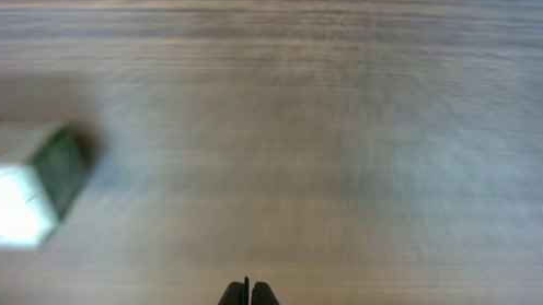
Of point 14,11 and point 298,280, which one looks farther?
point 298,280

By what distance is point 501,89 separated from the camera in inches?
5.00

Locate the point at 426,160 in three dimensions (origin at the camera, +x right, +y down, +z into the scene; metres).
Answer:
(0.061, 0.003, 0.144)

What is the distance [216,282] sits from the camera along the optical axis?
7.34 inches

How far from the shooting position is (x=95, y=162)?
13.9 centimetres

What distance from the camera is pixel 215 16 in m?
0.110

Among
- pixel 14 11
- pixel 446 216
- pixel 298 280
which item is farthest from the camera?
pixel 298 280

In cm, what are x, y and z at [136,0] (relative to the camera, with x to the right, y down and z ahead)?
(-4.1, -4.6, 10.6)

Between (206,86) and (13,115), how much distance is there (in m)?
0.074

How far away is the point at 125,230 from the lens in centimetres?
16.2

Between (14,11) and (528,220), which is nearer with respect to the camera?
(14,11)

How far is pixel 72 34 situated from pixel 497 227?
7.52 inches

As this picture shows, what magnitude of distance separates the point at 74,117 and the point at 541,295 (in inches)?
9.85

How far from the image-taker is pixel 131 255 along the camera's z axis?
172 mm

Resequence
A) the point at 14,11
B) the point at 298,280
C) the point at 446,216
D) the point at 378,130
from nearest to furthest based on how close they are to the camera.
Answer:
the point at 14,11, the point at 378,130, the point at 446,216, the point at 298,280

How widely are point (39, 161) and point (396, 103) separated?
12.2cm

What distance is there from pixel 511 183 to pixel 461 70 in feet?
0.201

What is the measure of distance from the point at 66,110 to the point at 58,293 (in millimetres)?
125

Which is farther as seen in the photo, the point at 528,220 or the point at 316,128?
the point at 528,220

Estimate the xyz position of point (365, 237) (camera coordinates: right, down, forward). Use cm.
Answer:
(4.4, 4.0, 16.9)

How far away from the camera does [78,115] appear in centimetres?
12.7

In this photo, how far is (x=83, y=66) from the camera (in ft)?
0.382

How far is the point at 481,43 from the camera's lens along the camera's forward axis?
0.118 m
